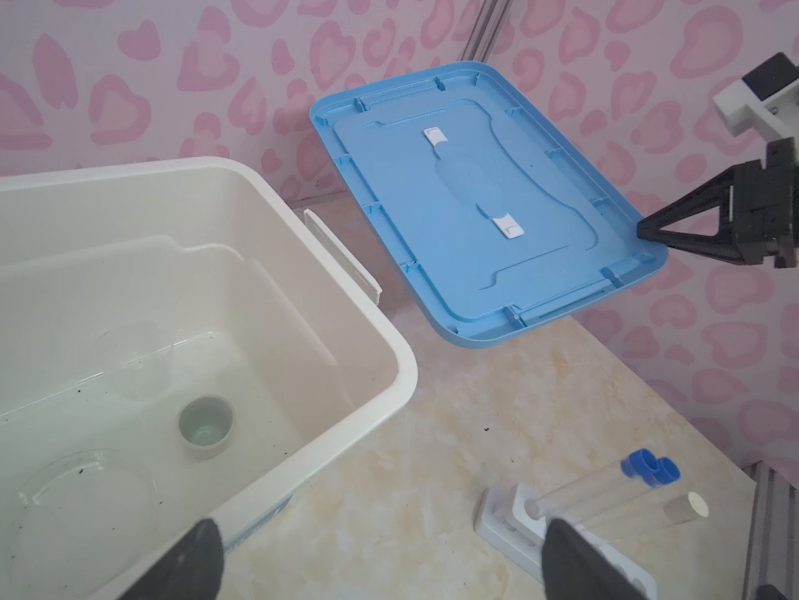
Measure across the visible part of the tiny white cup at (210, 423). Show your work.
Real span ≈ 4.7 cm
Edge pixels: (182, 438), (235, 412)
Span in the image = √((235 − 182)² + (438 − 412)²) = 59 px
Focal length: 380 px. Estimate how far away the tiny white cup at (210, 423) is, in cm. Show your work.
Depth = focal length × real span ÷ span in the image = 380 × 4.7 ÷ 59 = 30.3 cm
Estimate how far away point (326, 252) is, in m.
0.272
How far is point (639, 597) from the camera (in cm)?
6.7
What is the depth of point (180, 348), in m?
0.374
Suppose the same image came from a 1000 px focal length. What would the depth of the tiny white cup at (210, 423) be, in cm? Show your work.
Depth = focal length × real span ÷ span in the image = 1000 × 4.7 ÷ 59 = 79.7 cm
